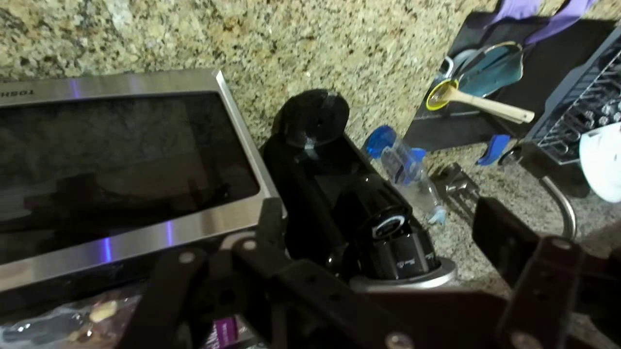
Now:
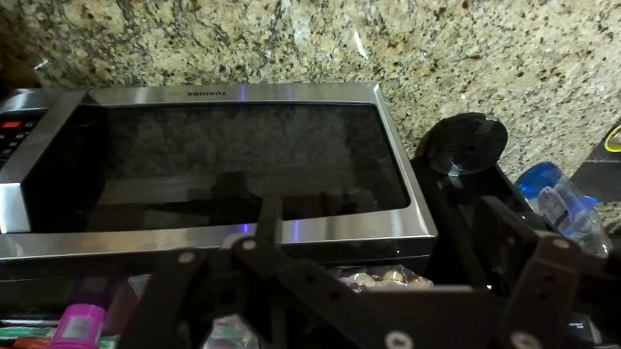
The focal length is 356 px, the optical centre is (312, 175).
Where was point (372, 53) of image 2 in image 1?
[208, 37]
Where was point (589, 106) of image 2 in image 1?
[409, 76]
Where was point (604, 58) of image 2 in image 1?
[413, 35]
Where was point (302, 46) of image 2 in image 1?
[126, 32]
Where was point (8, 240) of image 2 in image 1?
out of view
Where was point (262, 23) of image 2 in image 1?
[68, 7]
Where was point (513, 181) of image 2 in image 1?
[360, 146]
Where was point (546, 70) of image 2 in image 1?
[371, 46]
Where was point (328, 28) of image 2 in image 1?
[152, 12]
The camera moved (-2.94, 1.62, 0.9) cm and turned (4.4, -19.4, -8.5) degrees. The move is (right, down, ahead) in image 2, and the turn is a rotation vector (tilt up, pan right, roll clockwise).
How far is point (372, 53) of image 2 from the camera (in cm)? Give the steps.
Match in image 1: (208, 37)
Lens distortion: small
With the camera's turn undone = (208, 37) rotated by (-4.4, 19.4, 8.5) degrees = (350, 67)
Disparity in x = 350 - 372 = -22 px
Pixels from centre = 350 - 312 = 38 px
Depth = (focal length · move right - pixels from centre · move ahead) / disparity = (356 · (-2.94) - 38 · 0.9) / (-22) = (-1046.64 - 34.2) / (-22) = -1080.84 / (-22) = 49.1 cm
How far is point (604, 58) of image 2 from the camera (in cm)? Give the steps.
Match in image 1: (413, 35)
Lens distortion: small
With the camera's turn undone = (413, 35) rotated by (-4.4, 19.4, 8.5) degrees = (580, 72)
Disparity in x = 580 - 604 = -24 px
Pixels from centre = 580 - 312 = 268 px
Depth = (focal length · move right - pixels from centre · move ahead) / disparity = (356 · (-2.94) - 268 · 0.9) / (-24) = (-1046.64 - 241.2) / (-24) = -1287.84 / (-24) = 53.7 cm
